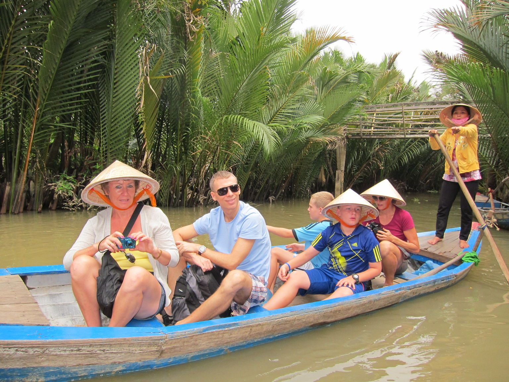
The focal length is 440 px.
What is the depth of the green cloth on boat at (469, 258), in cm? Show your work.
Opposite edges: (461, 259), (479, 259)
Physical span ≈ 20.6 cm
Apparent span = 479 - 461 = 18 px
Depth = focal length · physical span / apparent span = 440 · 20.6 / 18 = 503.6 cm
